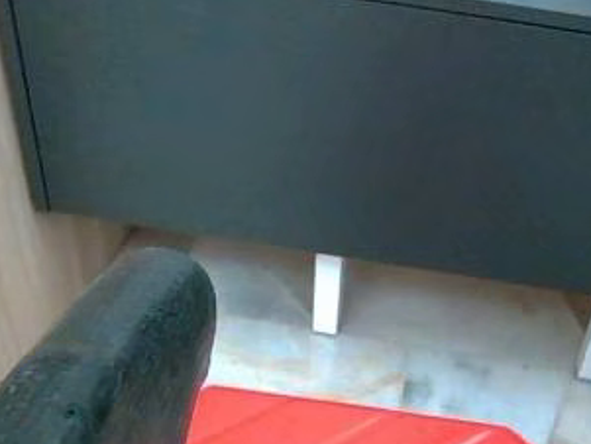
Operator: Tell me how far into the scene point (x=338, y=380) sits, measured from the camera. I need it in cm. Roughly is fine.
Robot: 115 cm, roughly.
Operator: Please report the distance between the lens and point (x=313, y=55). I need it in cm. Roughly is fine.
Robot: Around 88 cm.
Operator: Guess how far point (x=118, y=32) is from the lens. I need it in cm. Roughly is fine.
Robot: Around 91 cm.
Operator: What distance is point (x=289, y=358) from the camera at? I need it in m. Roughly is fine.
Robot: Roughly 1.18 m from the viewpoint.
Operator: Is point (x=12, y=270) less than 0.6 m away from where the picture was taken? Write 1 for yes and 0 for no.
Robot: 0
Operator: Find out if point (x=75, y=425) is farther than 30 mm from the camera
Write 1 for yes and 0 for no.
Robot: 1
